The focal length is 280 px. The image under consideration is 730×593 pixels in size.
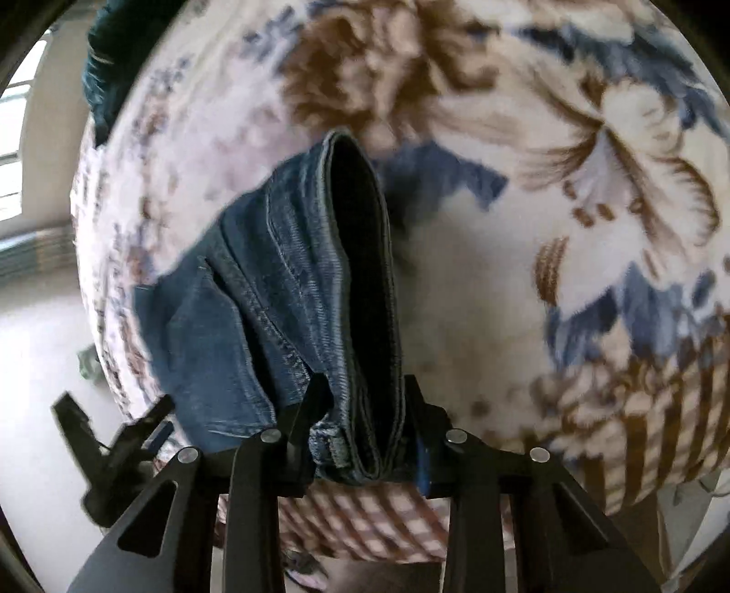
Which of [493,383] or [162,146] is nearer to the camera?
[493,383]

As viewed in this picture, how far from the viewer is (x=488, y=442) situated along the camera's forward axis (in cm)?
16.9

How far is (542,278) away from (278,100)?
0.809 feet

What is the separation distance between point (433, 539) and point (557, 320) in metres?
0.249

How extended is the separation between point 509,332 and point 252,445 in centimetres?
14.8

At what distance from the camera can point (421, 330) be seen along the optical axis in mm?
178

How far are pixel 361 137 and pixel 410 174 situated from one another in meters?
0.046

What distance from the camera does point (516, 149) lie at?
0.128m

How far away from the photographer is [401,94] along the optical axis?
0.482 ft

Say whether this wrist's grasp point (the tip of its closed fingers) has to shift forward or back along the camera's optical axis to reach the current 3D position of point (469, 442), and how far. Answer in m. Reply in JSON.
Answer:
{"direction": "back", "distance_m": 0.060}

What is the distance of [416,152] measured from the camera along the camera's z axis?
0.154 metres

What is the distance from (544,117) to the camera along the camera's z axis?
0.113m

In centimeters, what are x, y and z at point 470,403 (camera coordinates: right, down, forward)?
(7.1, 6.4, 17.1)

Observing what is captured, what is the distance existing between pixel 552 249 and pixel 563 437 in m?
0.126

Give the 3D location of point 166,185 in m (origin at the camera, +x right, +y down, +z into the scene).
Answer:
(-0.271, -0.167, 0.288)

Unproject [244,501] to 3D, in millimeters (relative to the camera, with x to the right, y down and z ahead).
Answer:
(-26, 42, 46)

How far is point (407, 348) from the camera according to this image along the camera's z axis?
18.5 centimetres

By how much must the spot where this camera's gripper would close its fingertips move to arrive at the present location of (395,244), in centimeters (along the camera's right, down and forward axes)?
(1.9, -7.6, 4.4)

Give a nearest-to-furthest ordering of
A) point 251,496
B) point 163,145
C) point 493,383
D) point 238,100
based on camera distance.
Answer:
point 251,496 → point 493,383 → point 238,100 → point 163,145

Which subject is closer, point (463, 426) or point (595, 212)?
point (595, 212)

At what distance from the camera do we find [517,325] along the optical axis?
0.150m

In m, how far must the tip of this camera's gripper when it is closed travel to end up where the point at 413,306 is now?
0.068

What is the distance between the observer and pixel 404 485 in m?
0.212

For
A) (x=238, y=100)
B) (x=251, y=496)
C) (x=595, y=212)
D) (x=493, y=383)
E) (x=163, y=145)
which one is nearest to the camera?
(x=251, y=496)

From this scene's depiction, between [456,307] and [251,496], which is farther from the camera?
[456,307]

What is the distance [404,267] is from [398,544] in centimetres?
30.3

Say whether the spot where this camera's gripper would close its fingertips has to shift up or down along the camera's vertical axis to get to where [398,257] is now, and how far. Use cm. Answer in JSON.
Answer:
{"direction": "up", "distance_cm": 6.8}
